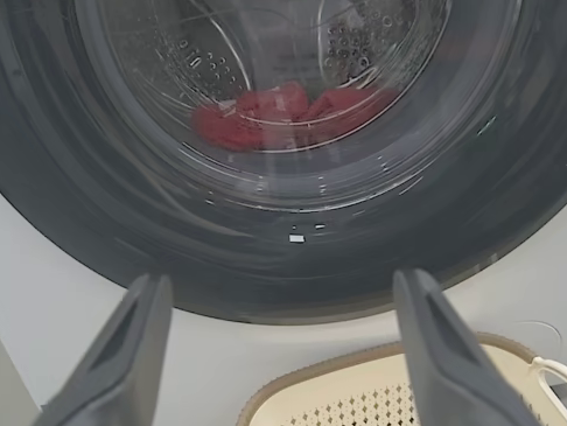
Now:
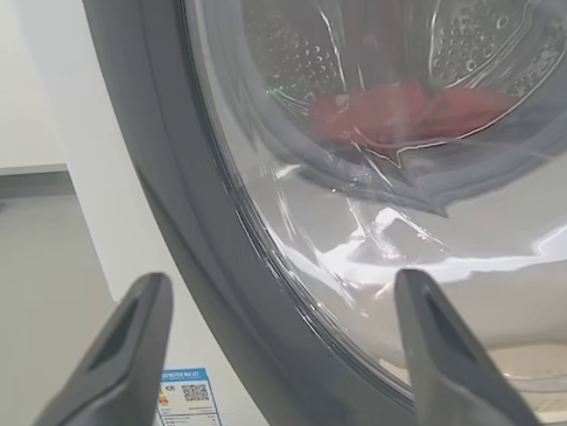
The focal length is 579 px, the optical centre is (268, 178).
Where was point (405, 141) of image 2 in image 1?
[290, 144]
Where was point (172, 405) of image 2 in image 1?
out of view
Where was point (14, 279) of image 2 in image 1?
out of view
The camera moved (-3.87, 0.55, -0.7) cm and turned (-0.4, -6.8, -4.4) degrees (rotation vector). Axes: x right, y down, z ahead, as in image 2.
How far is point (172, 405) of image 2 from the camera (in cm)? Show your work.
In image 1: out of view, so can't triangulate
Depth ≈ 56.2 cm
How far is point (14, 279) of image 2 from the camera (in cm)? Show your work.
In image 1: out of view, so can't triangulate
Depth ≈ 92.1 cm
